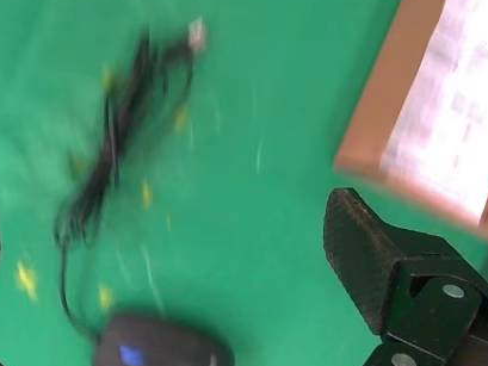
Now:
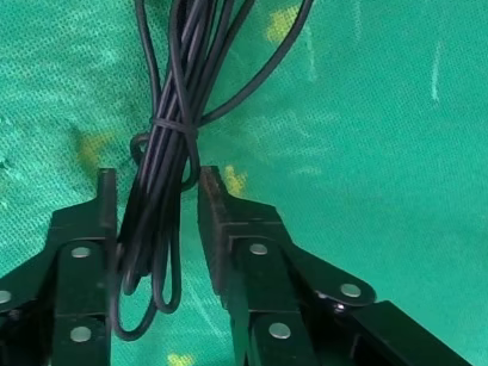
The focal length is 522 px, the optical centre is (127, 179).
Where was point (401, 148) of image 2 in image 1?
[238, 193]
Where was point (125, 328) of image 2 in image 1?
[77, 264]
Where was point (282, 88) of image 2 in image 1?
[175, 149]
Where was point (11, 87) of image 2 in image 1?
[43, 124]
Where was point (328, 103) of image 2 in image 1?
[199, 161]
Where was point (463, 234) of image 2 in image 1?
[275, 251]
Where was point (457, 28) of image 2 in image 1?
[270, 135]
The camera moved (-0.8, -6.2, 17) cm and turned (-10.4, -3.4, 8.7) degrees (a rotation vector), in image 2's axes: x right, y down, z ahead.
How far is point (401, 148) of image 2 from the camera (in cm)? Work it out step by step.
Same point in image 1: (238, 193)
Lens distortion: small
Corrected for the turn = (238, 193) rotated by (10.4, 3.4, -8.7) degrees = (266, 77)
Disparity in x = 266 - 401 = -135 px
Pixels from centre = 266 - 127 = 139 px
Depth = (focal length · move right - pixels from centre · move ahead) / disparity = (522 · (-0.8) - 139 · 17) / (-135) = (-417.6 - 2363) / (-135) = -2780.6 / (-135) = 20.6 cm
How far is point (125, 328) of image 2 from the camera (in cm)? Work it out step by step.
Same point in image 1: (77, 264)
Lens distortion: small
Corrected for the turn = (77, 264) rotated by (10.4, 3.4, -8.7) degrees = (115, 173)
Disparity in y = 173 - 328 = -155 px
Pixels from centre = 173 - 179 = -6 px
Depth = (focal length · move down - pixels from centre · move ahead) / disparity = (522 · (-6.2) - (-6) · 17) / (-155) = (-3236.4 - (-102)) / (-155) = -3134.4 / (-155) = 20.2 cm
